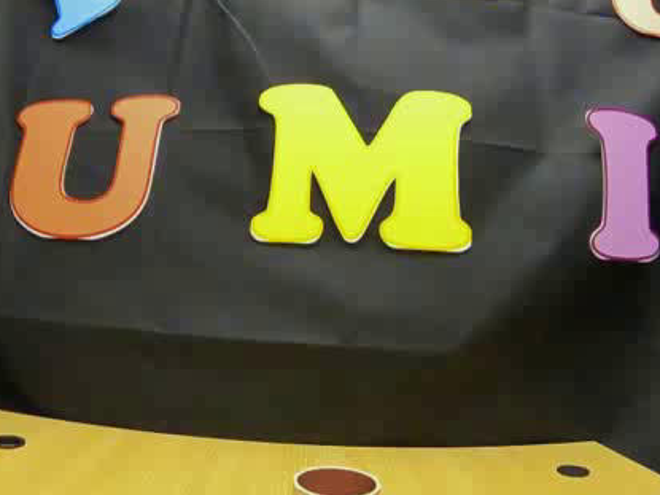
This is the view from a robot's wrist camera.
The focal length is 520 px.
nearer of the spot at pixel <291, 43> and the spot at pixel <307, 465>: The spot at pixel <307, 465>.
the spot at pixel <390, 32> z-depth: 78.1 cm.
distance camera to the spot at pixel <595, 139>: 73.9 cm.
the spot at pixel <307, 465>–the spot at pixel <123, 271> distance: 39.4 cm.
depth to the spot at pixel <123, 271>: 67.6 cm.
